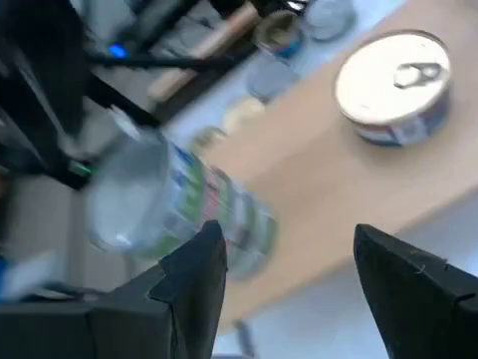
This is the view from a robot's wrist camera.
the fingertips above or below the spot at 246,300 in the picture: above
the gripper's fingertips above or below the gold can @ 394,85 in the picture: below
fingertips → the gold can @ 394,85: 7.0in
